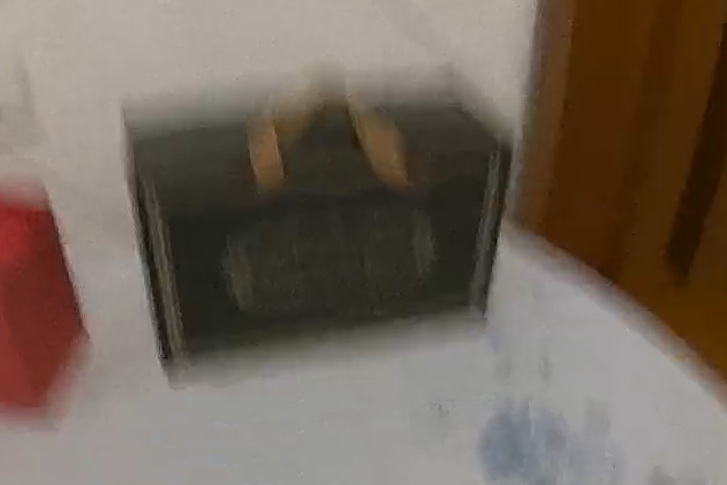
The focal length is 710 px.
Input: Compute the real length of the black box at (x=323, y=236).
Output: 27.6cm
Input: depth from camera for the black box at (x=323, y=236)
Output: 51.3cm
